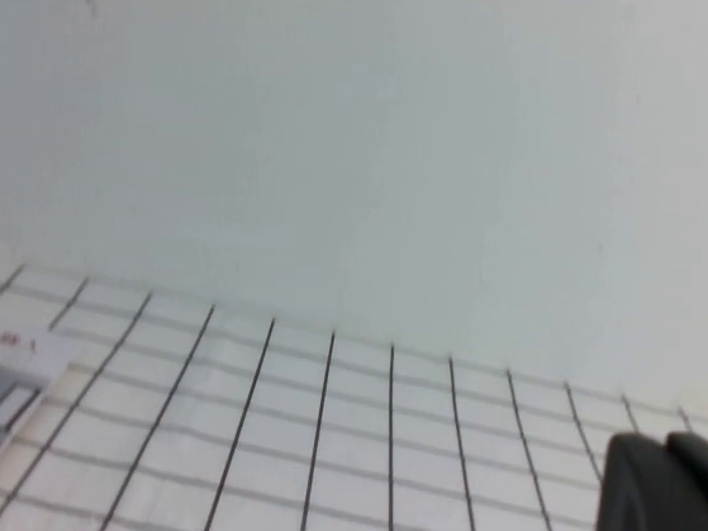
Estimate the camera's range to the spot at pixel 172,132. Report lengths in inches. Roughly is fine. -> Somewhere near 20 in.
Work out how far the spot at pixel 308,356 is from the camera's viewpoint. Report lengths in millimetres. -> Maybe 536 mm.
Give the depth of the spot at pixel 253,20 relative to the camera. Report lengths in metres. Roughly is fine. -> 0.48 m.
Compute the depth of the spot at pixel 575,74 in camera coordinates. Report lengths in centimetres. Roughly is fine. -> Looks like 48 cm.
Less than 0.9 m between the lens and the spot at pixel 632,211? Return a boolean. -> True
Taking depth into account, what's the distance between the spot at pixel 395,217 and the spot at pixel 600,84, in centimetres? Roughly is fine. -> I'd say 16 cm.
